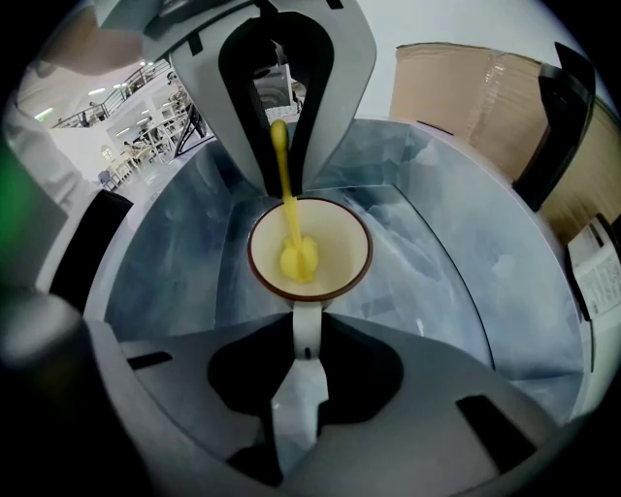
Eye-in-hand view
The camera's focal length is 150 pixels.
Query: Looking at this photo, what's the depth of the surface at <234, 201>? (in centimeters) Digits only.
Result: 25.8
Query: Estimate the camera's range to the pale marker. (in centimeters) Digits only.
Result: Pale marker not found.
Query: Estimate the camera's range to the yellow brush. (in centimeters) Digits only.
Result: 11.9
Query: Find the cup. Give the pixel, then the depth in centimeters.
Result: <340, 243>, 11.5 centimetres
